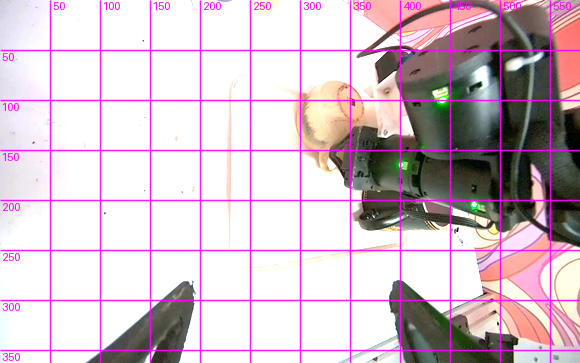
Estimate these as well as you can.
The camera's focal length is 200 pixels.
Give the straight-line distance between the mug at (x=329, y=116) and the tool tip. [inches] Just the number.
9.4
